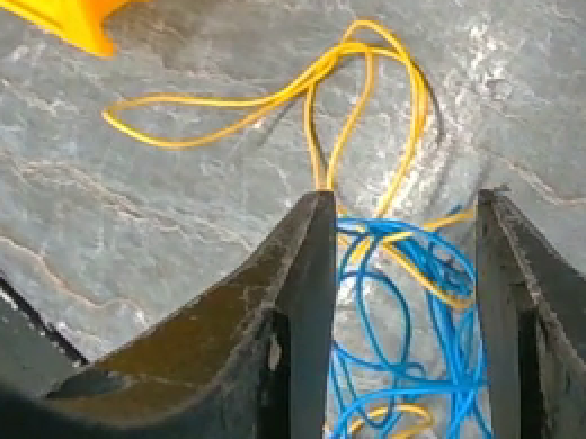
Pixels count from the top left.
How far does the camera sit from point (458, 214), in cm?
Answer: 30.5 cm.
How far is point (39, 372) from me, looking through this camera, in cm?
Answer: 39.7 cm.
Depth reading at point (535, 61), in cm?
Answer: 29.0 cm.
